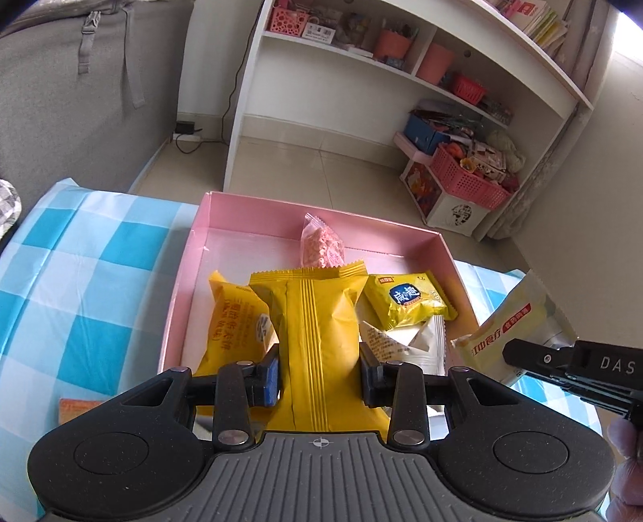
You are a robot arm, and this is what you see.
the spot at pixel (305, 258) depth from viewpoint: 26.1 cm
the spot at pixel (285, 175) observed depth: 96.4 cm
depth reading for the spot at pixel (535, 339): 15.8 cm
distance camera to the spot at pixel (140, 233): 24.8 cm
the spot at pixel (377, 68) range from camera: 90.5 cm
